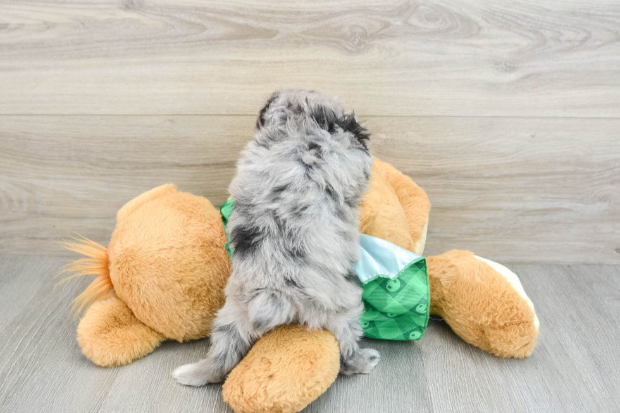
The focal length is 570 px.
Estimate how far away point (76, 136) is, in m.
0.760
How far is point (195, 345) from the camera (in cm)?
66.1
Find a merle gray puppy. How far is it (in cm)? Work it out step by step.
Position in the image: (294, 234)
Edges: (221, 381), (322, 95)
Apparent size = √((322 - 221)² + (381 - 95)²) = 303 px
Actual size ≈ 28.9 cm
Depth = focal length × actual size / apparent size = 570 × 28.9 / 303 = 54.4 cm
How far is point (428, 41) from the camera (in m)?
0.704
